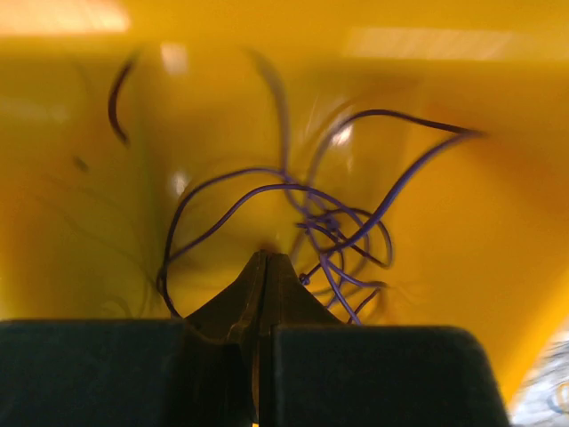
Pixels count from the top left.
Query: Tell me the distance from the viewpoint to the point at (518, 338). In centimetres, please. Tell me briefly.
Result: It's 8.5 centimetres away.
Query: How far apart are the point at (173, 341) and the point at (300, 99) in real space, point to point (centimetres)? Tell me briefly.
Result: 10.1 centimetres
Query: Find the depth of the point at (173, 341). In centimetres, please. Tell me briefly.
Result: 3.4 centimetres or so.
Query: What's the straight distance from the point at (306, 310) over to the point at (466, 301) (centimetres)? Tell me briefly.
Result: I'd say 5.2 centimetres.
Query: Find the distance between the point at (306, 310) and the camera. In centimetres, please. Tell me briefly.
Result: It's 8.4 centimetres away.
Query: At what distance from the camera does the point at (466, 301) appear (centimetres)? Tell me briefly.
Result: 10.3 centimetres.
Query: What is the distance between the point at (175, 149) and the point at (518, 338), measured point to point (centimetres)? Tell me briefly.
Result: I'd say 11.5 centimetres.
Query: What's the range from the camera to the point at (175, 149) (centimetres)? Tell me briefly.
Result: The camera is 12.0 centimetres from the point at (175, 149).
